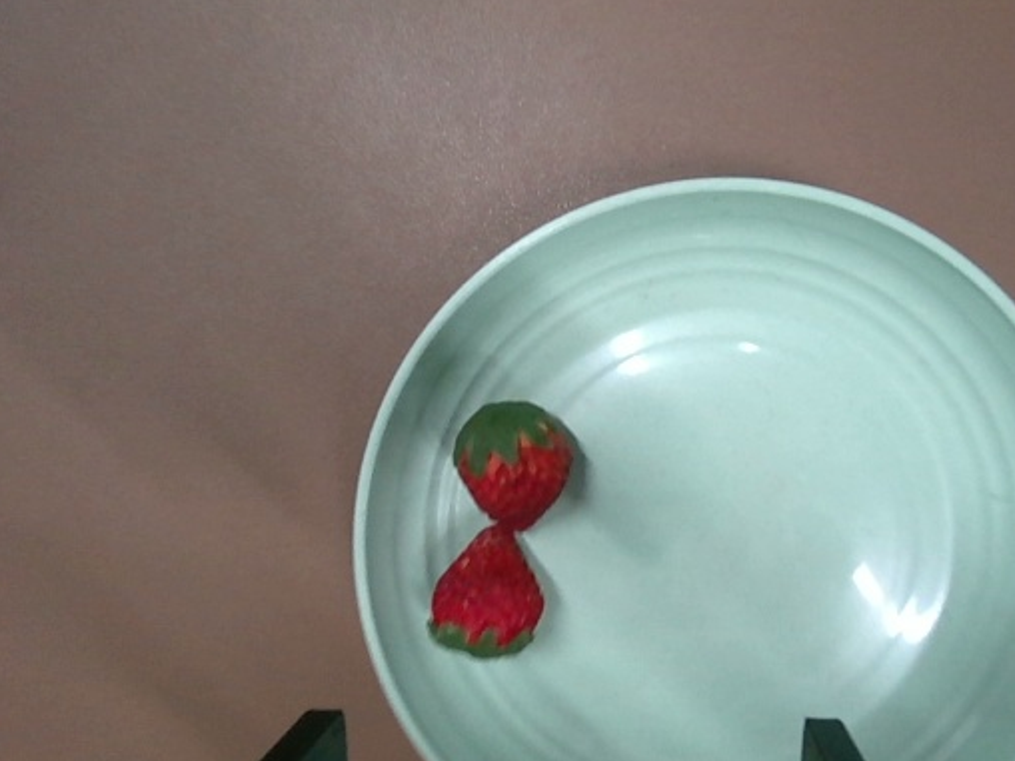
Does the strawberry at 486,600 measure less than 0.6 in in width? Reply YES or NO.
NO
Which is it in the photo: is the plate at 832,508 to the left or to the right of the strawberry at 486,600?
right
